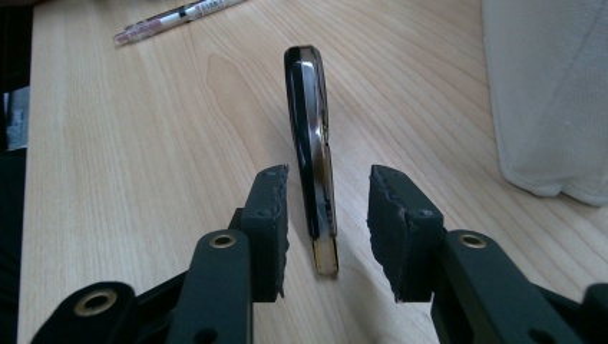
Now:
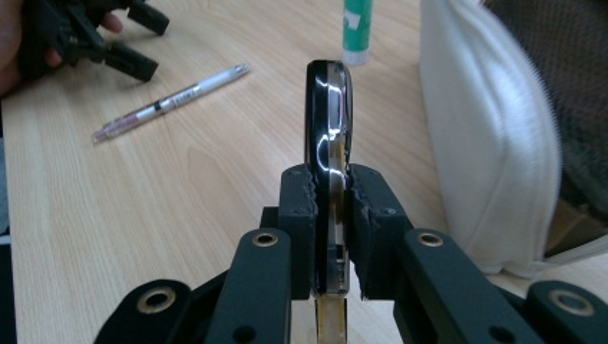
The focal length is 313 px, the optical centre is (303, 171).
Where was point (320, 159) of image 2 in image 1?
moved
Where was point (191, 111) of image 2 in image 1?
[217, 20]
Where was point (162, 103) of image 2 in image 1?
[187, 10]
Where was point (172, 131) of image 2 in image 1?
[195, 37]
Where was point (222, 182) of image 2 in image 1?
[241, 87]
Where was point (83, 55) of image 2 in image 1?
out of view
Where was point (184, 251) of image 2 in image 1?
[193, 148]
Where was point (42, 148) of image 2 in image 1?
[66, 49]
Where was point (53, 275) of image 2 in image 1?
[63, 161]
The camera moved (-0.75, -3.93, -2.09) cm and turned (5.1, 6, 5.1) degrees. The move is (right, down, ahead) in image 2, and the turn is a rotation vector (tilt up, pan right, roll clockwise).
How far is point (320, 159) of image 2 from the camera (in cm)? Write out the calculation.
Match in image 1: it moved, so can't triangulate
Depth ≈ 9.4 cm
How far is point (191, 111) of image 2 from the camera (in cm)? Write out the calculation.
Match in image 1: (217, 20)
Lens distortion: small
Without the rotation = (217, 20) rotated by (-5.1, -6, -5.1) degrees = (173, 58)
Shift in y = 58 - 111 = -53 px
Pixels from centre = 58 - 171 = -113 px
Depth = (focal length · move down - pixels from centre · move ahead) / shift = (313 · (-3.93) - (-113) · (-2.09)) / (-53) = (-1230.09 - 236.17) / (-53) = -1466.26 / (-53) = 27.7 cm
